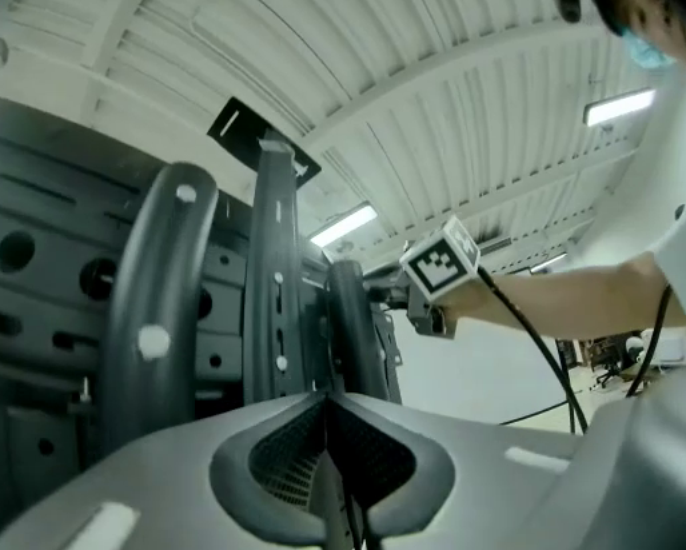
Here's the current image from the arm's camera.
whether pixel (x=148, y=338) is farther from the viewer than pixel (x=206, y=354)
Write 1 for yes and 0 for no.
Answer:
0
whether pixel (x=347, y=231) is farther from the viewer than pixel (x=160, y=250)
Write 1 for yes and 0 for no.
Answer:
1
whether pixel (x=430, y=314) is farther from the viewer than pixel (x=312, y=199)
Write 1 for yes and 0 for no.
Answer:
0
